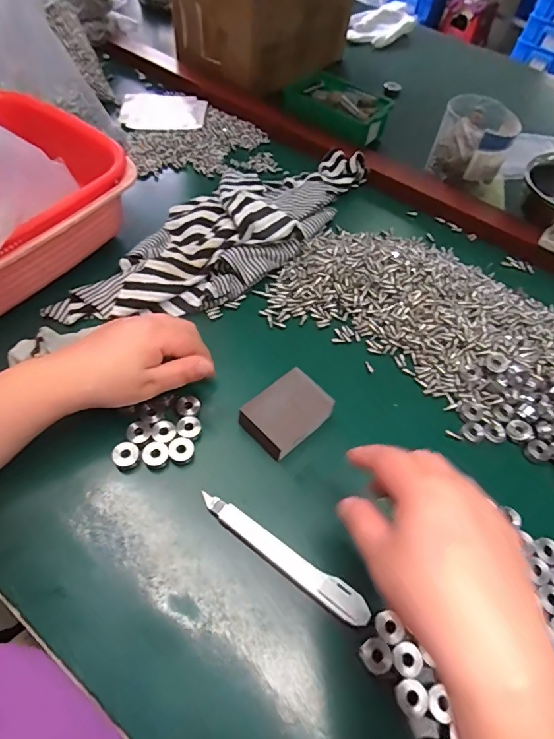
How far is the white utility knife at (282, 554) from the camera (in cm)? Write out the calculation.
Edge pixels: (202, 495), (369, 621)
True size parallel to the image plane ~ 15.4 cm
Size in the image = sqrt((369 - 202)**2 + (621 - 495)**2) = 209 px
Focal length ~ 430 px
Depth = focal length * true size / size in the image = 430 * 15.4 / 209 = 31.7 cm
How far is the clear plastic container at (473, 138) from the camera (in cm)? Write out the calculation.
Edge pixels: (488, 96), (457, 181)
True size parallel to the image plane ~ 12.6 cm
Size in the image = sqrt((488 - 457)**2 + (181 - 96)**2) = 90 px
Depth = focal length * true size / size in the image = 430 * 12.6 / 90 = 60.2 cm
